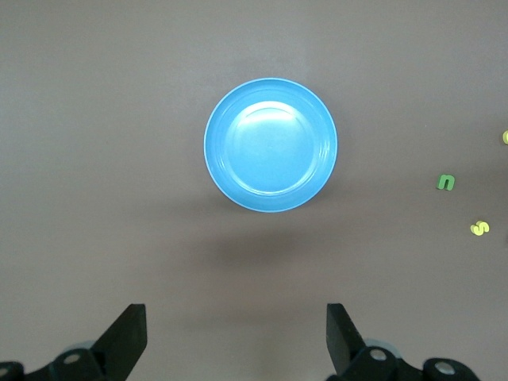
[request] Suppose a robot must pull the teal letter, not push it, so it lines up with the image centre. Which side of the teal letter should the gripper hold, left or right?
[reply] left
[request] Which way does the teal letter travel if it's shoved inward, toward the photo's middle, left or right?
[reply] left
